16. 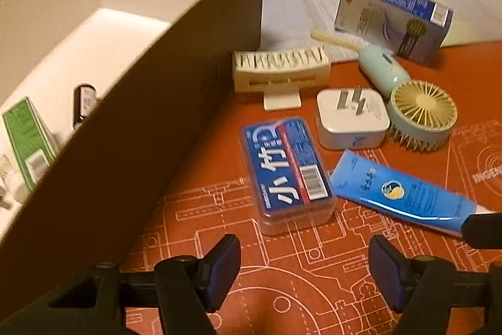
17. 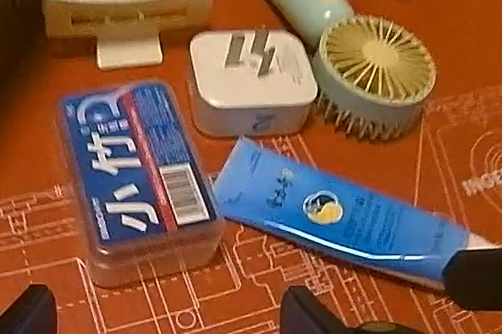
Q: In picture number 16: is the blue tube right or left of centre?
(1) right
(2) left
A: 1
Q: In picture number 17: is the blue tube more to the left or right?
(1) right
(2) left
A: 1
